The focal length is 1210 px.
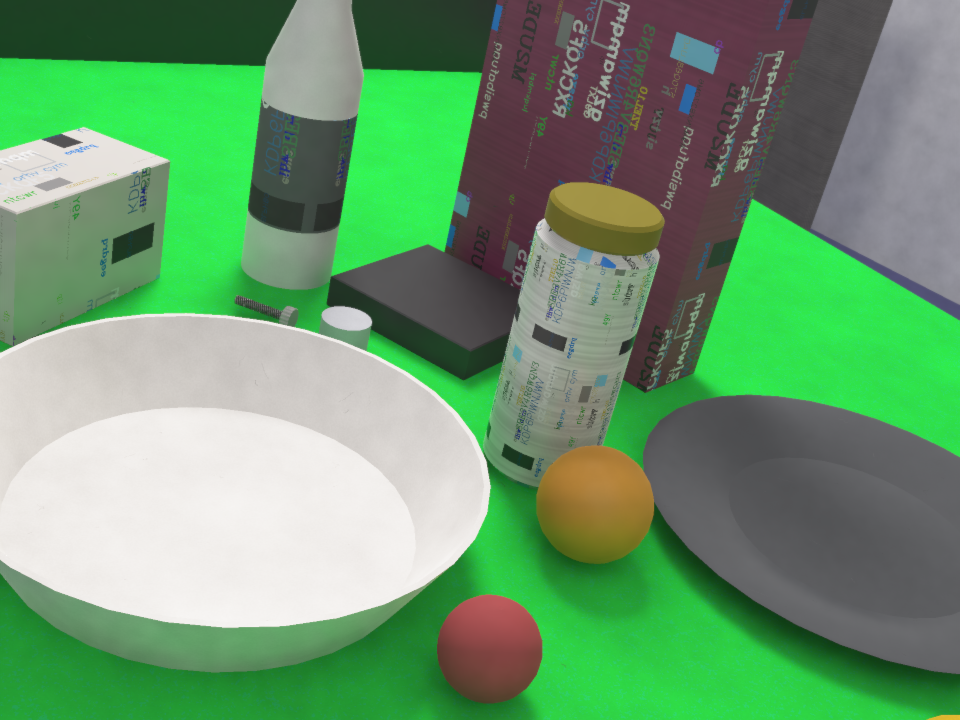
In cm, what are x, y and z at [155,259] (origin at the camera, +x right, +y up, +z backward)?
(-20.0, 6.2, -74.5)

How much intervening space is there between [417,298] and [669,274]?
157 mm

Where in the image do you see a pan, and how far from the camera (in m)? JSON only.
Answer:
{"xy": [225, 488], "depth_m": 0.576}

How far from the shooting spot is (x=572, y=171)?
29.83 inches

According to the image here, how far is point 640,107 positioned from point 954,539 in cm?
30.3

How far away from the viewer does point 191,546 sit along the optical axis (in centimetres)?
53.4

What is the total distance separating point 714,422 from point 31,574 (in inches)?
16.20

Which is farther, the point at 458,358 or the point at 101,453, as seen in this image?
the point at 458,358

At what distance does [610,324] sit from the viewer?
586mm

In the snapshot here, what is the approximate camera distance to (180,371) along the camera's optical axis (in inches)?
24.73

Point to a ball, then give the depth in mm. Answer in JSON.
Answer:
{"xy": [489, 649], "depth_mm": 469}

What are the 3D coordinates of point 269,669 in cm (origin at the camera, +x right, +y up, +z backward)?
(-8.4, -12.4, -48.4)

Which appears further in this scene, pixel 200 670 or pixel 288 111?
pixel 288 111

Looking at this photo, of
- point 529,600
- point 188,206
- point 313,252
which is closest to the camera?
point 529,600

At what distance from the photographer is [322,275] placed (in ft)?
2.596

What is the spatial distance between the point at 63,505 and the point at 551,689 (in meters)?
0.230

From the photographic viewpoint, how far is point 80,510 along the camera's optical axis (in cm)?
54.0

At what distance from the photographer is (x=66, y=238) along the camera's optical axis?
66.0 centimetres

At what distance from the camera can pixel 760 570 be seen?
0.596 meters
